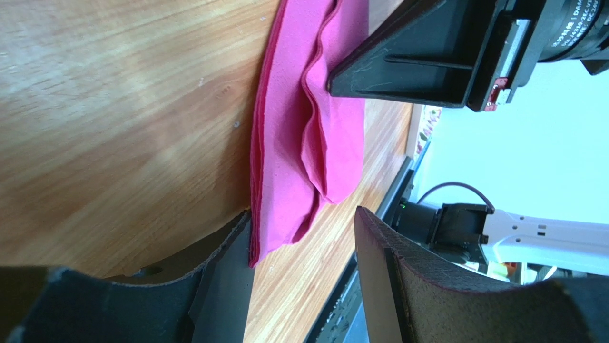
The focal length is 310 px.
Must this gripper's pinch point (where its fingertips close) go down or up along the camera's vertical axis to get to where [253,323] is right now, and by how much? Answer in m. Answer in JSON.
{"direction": "down", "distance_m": 0.077}

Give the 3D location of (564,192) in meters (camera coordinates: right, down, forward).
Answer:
(0.566, 0.040, 0.676)

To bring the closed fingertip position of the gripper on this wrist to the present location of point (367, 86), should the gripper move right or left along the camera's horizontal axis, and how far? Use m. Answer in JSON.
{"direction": "right", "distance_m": 0.036}

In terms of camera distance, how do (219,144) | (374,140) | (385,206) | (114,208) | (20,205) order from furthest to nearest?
(385,206) > (374,140) > (219,144) > (114,208) > (20,205)

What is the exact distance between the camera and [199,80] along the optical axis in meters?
0.109

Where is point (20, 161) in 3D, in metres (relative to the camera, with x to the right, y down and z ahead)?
(-0.067, -0.003, 0.071)

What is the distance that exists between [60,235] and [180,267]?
37 millimetres

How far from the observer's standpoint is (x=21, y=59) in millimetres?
66

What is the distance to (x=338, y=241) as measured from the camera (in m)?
0.311

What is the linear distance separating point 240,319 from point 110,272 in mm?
46

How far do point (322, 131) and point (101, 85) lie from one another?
11.1 cm

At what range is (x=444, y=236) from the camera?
45.7 cm

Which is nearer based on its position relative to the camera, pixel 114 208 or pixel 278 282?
pixel 114 208

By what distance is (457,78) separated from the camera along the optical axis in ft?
0.597

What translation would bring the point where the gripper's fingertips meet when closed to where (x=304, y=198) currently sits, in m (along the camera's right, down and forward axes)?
(-0.002, -0.004, 0.041)

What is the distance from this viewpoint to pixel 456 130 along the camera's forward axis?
710mm

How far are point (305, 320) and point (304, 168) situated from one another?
17.7 cm

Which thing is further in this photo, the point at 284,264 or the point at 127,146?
the point at 284,264

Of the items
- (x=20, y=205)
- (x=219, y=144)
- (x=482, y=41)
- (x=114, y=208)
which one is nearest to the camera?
(x=20, y=205)

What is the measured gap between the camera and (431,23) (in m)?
0.166

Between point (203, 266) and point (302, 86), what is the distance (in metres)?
0.111

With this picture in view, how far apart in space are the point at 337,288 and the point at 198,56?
1.083 feet

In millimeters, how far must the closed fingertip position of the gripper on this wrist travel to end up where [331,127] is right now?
71

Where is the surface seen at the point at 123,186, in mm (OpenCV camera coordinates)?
(-57, 4, 95)

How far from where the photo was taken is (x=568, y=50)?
175 millimetres

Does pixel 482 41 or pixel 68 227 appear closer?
pixel 68 227

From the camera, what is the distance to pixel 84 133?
0.081 metres
